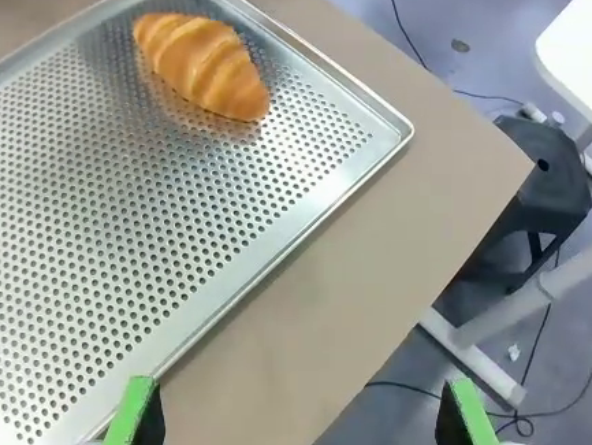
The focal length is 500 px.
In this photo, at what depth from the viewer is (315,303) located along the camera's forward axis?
33.1cm

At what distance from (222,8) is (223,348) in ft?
1.067

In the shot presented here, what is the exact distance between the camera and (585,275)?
778mm

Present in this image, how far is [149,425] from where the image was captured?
119mm

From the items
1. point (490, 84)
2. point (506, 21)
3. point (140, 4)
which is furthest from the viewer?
point (506, 21)

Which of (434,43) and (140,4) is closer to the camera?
(140,4)

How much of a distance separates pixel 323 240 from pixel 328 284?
33 mm

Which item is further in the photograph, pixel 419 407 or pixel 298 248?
pixel 419 407

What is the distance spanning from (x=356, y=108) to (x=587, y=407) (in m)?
1.339

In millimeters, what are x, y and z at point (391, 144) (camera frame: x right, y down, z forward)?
(80, -66, 406)

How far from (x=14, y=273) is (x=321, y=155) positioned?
24.6 cm

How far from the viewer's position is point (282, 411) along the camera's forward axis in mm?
294

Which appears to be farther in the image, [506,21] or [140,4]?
[506,21]

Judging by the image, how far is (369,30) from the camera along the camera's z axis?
474 mm

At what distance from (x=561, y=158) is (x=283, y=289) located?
1.032 meters

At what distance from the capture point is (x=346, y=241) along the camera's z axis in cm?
35.6

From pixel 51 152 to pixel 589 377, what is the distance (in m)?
1.539

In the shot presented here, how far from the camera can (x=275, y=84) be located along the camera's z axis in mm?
416

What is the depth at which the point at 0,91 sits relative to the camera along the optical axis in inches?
14.53

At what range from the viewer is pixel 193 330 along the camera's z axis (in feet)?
1.003

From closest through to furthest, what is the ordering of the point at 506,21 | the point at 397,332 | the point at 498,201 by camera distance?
the point at 397,332 → the point at 498,201 → the point at 506,21

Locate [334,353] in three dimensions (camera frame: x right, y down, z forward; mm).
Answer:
(25, 86, 317)

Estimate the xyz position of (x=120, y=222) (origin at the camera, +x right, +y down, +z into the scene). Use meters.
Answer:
(-0.123, -0.001, 0.333)
